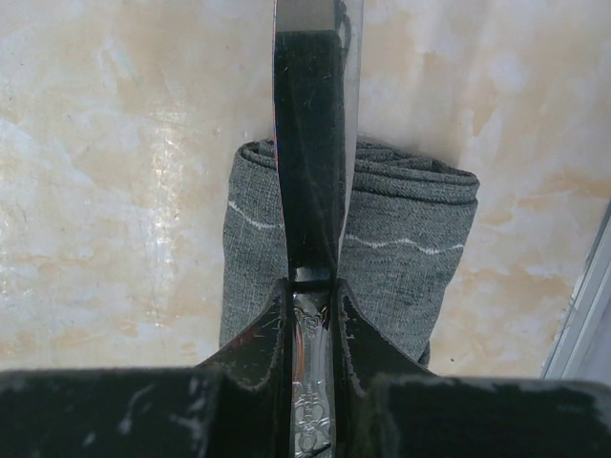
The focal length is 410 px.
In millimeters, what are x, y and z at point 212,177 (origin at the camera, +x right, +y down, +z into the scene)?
(-39, -21, 176)

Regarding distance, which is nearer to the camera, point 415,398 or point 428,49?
point 415,398

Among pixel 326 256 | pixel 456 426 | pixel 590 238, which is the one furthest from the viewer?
pixel 590 238

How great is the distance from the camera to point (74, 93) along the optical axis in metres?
0.163

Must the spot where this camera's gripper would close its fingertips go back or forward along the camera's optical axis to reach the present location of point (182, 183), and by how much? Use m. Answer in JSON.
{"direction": "forward", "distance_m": 0.027}

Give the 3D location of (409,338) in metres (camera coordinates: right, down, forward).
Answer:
(0.046, 0.048, 0.179)

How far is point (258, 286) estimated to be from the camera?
16.4cm

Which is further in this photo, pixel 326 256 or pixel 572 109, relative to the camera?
pixel 572 109

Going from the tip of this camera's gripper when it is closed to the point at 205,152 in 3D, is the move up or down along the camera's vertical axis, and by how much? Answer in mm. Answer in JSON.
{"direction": "up", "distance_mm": 53}

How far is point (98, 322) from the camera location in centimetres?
19.5

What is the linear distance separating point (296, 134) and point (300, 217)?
2.2cm

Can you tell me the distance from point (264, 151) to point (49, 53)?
0.088 meters

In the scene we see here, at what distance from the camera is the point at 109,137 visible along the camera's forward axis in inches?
6.65

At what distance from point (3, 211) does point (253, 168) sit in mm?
110

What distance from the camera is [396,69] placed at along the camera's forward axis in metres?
0.164

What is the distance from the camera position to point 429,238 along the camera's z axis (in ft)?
0.530

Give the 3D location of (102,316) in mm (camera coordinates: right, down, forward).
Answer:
(-93, 40, 194)

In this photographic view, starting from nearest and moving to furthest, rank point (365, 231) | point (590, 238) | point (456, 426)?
1. point (456, 426)
2. point (365, 231)
3. point (590, 238)

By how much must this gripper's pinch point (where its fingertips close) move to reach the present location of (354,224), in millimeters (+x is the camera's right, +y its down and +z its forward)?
(15, -23, 8)

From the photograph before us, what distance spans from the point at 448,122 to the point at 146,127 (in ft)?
0.406

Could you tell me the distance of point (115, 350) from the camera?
200 millimetres

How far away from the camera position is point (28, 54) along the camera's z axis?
15.9 cm

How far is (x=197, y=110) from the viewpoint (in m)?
0.167

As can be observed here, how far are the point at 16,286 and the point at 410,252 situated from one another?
0.172 metres

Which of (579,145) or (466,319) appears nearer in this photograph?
(579,145)

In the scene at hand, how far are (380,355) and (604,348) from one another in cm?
20.2

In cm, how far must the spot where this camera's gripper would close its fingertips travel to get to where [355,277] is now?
2.6
